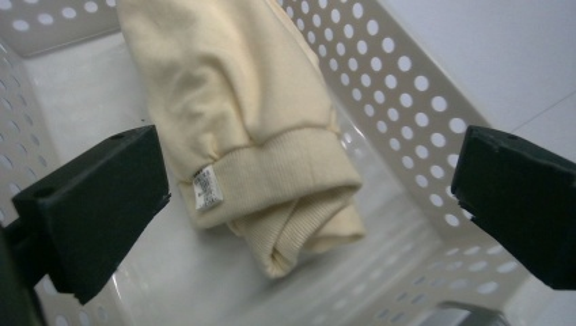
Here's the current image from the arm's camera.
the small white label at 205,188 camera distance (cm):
14.3
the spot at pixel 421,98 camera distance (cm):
16.6
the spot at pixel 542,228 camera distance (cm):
6.3
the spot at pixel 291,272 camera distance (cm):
17.9
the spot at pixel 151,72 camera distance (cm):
16.1
